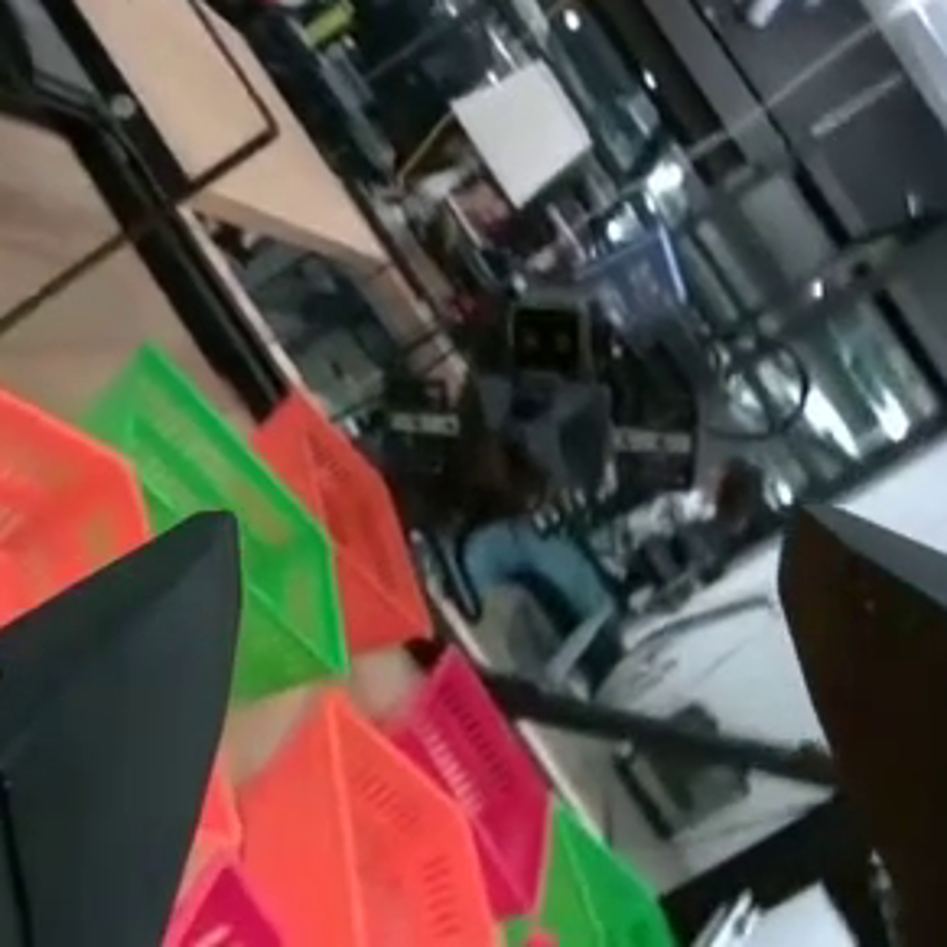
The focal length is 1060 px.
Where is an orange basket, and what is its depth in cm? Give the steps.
Position in the image: (343, 473)
Endpoints: (289, 399), (401, 638)
Apparent size = sqrt((401 - 289)^2 + (638 - 399)^2) = 264 px
Physical size ≈ 16.5 cm
Distance from the camera = focal length * physical size / apparent size = 1060 * 16.5 / 264 = 66.2 cm
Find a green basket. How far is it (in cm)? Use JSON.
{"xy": [154, 421], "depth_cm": 50.6}
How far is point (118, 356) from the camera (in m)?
0.63
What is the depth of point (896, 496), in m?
4.34
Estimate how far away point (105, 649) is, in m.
0.07
